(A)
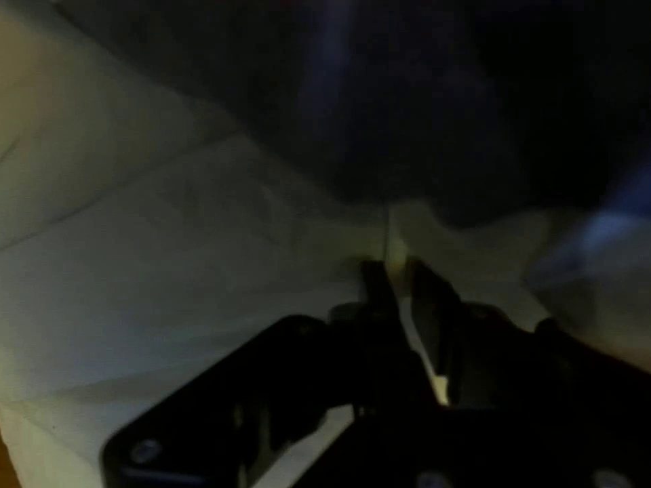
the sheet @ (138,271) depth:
18.5 centimeters
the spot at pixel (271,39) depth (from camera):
15.5 centimeters
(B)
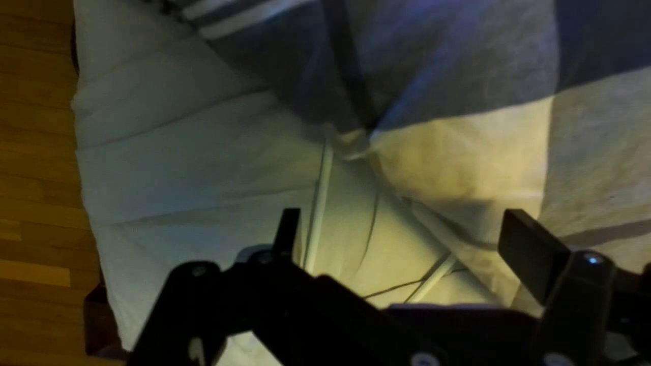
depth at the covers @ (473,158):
16.7 centimeters
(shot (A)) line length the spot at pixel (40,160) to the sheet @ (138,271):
5.3 centimeters
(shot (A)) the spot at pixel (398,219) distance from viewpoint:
17.6 centimeters
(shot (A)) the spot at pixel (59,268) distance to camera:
18.7 centimeters
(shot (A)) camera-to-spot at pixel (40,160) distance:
17.5 centimeters
